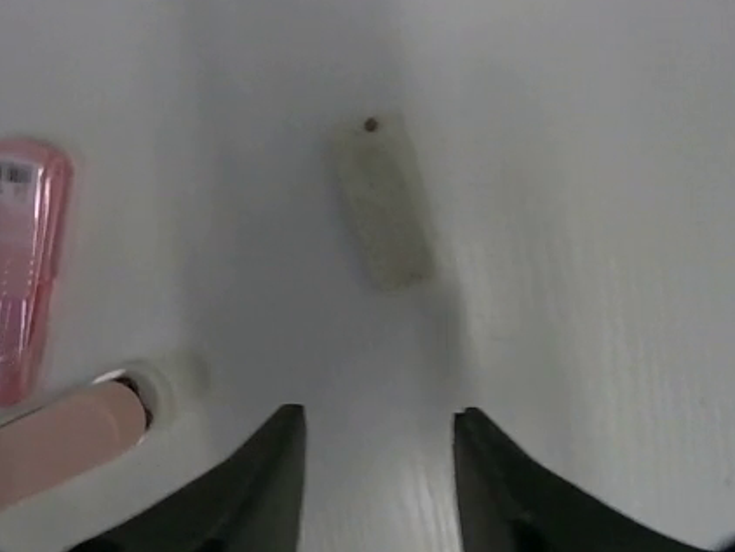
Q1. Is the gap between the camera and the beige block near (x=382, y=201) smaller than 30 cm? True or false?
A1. True.

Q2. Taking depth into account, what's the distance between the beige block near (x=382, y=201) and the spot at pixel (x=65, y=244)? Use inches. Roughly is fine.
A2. 4 in

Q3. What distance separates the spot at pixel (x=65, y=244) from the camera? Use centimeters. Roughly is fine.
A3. Roughly 22 cm from the viewpoint.

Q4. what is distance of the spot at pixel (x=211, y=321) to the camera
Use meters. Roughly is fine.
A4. Estimated at 0.22 m.

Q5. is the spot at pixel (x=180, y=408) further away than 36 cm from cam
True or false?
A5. False.

